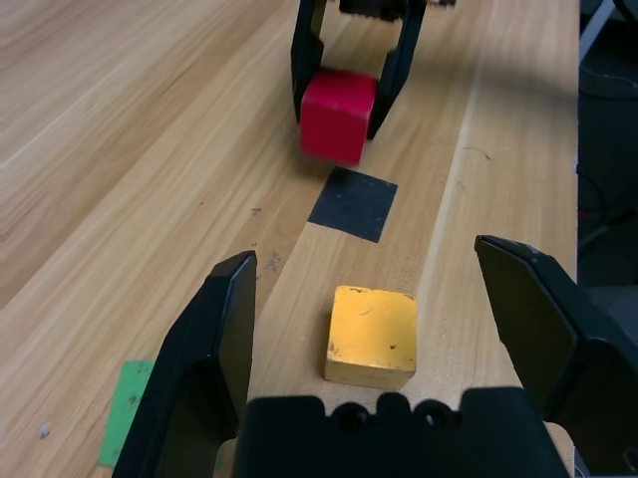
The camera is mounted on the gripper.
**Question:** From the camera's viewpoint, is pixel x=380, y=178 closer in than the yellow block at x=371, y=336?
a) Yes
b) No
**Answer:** b)

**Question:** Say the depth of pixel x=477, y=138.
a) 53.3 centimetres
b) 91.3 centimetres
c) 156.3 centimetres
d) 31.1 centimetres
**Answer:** d)

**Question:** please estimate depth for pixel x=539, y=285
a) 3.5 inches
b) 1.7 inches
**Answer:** a)

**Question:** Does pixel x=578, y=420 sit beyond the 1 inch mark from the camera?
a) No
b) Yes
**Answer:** b)

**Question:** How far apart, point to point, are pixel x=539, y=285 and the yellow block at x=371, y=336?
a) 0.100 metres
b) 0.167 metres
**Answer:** a)

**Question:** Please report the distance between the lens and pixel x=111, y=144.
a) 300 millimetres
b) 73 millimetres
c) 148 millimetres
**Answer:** a)

